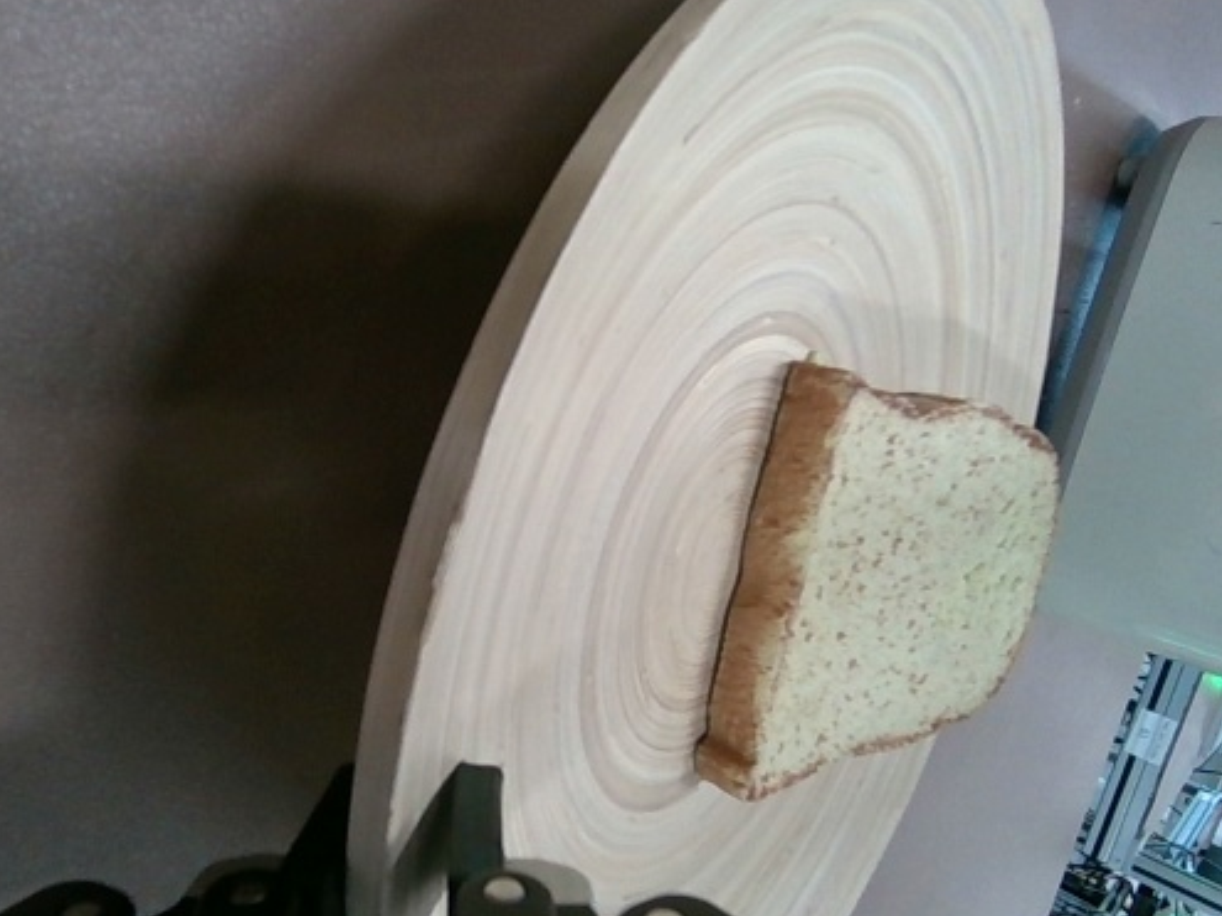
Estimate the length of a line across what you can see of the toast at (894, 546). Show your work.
Physical size ≈ 10.4 cm
Edges: (839, 760), (934, 395)
Apparent size = √((934 - 839)² + (760 - 395)²) = 377 px
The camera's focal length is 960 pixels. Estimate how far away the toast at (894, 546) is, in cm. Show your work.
Distance from the camera = focal length · physical size / apparent size = 960 · 10.4 / 377 = 26.5 cm
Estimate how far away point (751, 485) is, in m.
0.236
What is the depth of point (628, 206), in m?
0.138
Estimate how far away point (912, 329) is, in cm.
26.4
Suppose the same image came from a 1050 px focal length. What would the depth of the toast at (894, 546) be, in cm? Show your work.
Distance from the camera = focal length · physical size / apparent size = 1050 · 10.4 / 377 = 29.0 cm
